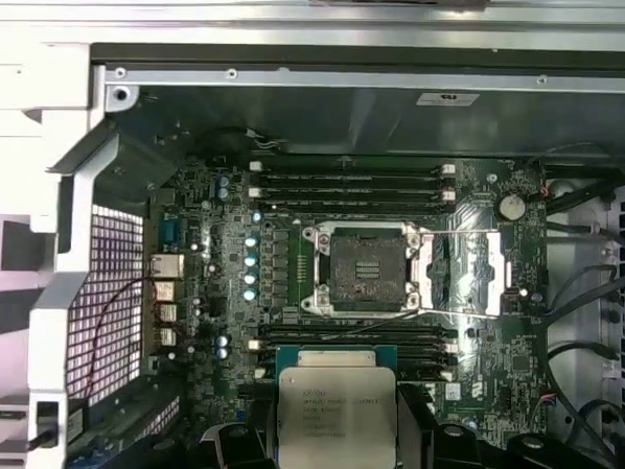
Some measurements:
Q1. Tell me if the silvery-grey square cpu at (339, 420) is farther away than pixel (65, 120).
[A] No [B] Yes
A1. [A] No

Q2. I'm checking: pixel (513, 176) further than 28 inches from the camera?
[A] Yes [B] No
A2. [B] No

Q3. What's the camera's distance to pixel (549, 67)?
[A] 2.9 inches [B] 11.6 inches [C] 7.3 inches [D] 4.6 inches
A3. [C] 7.3 inches

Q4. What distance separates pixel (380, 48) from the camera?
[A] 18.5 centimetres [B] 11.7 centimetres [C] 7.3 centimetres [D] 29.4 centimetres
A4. [A] 18.5 centimetres

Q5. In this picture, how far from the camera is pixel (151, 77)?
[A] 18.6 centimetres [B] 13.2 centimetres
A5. [A] 18.6 centimetres

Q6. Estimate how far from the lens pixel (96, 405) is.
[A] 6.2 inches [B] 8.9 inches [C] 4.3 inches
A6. [B] 8.9 inches

